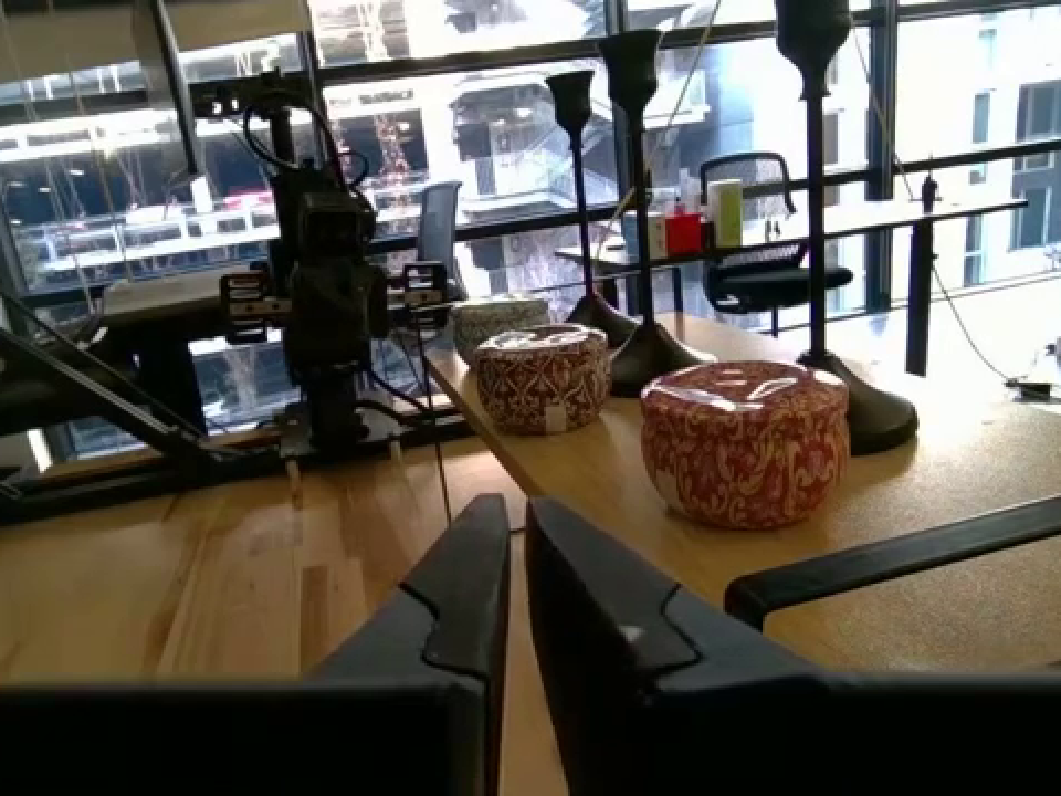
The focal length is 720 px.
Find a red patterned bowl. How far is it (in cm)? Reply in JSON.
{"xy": [746, 445], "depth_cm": 21.0}
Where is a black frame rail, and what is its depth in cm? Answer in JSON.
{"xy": [878, 562], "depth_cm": 18.9}
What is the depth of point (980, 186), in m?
3.845
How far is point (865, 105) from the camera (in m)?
3.590
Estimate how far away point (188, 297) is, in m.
1.123
